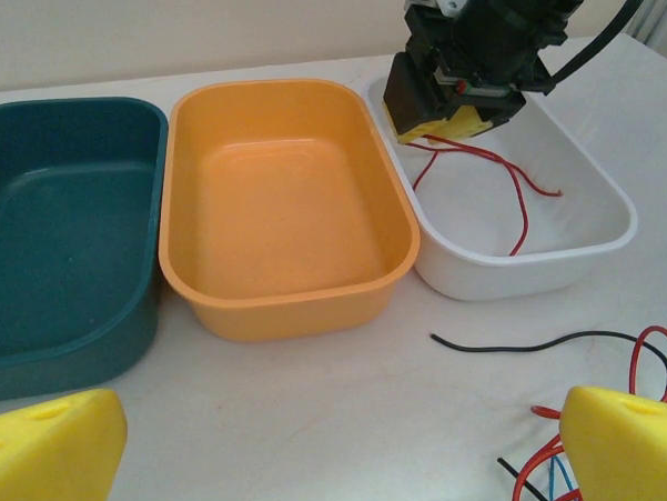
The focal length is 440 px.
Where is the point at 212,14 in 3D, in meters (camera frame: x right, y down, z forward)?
(-0.138, -0.269, 0.494)

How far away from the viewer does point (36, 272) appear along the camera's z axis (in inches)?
12.73

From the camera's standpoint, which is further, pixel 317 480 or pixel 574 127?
pixel 574 127

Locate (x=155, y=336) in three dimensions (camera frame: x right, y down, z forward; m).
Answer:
(-0.121, 0.058, 0.297)

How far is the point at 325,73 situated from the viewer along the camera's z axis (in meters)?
0.542

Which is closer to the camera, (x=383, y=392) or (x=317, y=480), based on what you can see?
(x=317, y=480)

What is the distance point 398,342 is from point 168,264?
0.160 meters

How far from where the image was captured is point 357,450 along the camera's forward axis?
0.256 m

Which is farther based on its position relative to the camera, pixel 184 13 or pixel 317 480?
pixel 184 13

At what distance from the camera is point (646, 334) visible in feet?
0.956

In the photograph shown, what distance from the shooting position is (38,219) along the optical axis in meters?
0.357

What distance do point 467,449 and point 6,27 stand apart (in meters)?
0.572

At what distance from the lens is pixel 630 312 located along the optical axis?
329mm

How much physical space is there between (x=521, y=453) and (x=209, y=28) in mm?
520

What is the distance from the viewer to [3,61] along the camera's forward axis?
0.465 meters

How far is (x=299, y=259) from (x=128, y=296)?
12.7 centimetres

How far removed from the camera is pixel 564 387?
0.287 metres

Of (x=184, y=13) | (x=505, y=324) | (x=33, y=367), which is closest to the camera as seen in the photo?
(x=33, y=367)

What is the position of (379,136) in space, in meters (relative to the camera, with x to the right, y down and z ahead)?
(0.037, -0.093, 0.353)

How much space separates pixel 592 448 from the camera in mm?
84

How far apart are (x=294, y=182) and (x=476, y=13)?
20.6cm

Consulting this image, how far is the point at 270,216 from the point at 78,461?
0.300 metres

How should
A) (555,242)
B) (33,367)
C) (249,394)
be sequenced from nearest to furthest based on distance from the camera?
1. (33,367)
2. (249,394)
3. (555,242)
